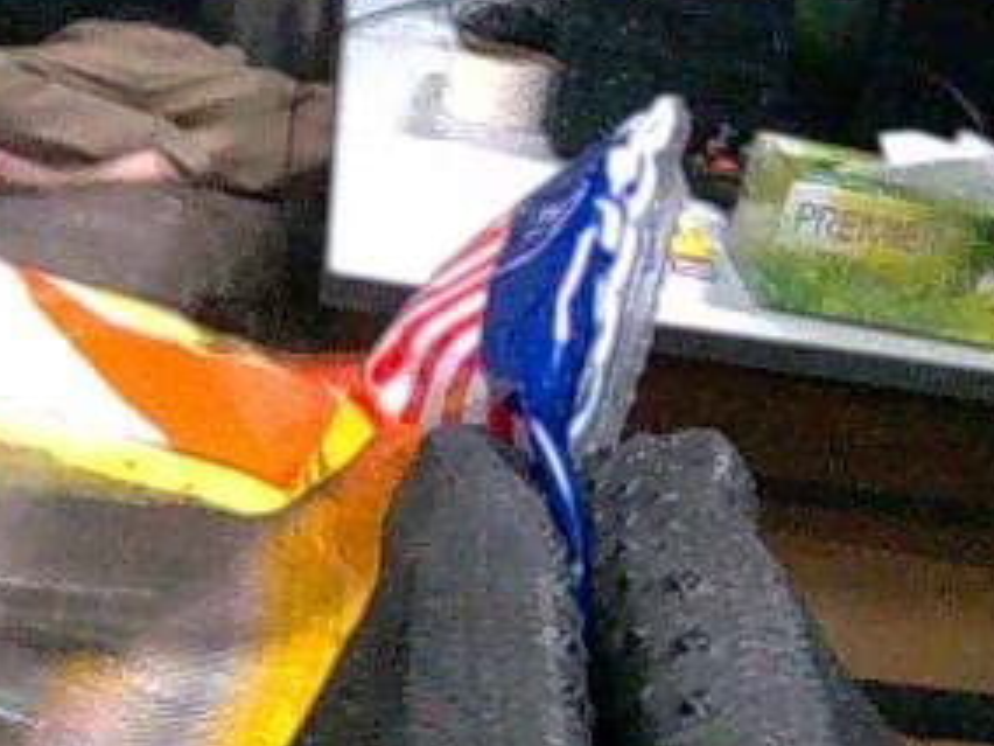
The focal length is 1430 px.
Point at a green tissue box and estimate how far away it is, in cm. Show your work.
Pixel: (943, 239)
Endpoints: (927, 331), (960, 141)
Size in the image = √((960 − 927)² + (331 − 141)²) = 193 px
Real size ≈ 9.6 cm
Distance from the camera = focal length × real size / size in the image = 1430 × 9.6 / 193 = 71.1 cm
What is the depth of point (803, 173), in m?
0.704
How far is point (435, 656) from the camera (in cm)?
6.6
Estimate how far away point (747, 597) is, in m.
0.073
